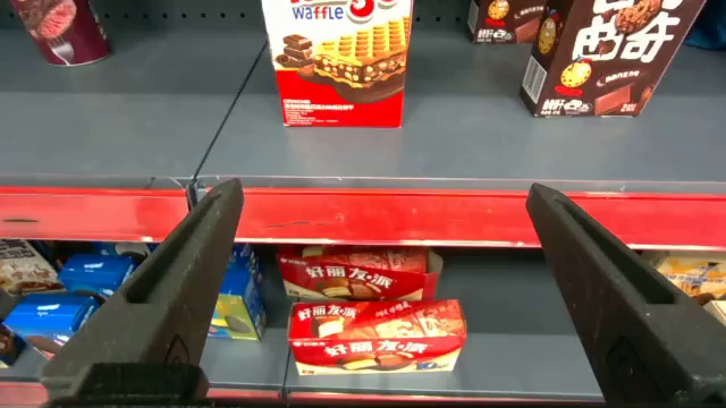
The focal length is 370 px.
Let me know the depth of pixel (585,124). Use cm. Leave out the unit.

30.0

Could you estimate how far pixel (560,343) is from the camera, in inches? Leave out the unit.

23.4

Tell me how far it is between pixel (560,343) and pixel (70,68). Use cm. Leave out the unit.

75.9

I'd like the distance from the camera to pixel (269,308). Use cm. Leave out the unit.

64.0

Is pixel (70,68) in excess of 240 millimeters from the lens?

yes

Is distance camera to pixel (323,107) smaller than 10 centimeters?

no

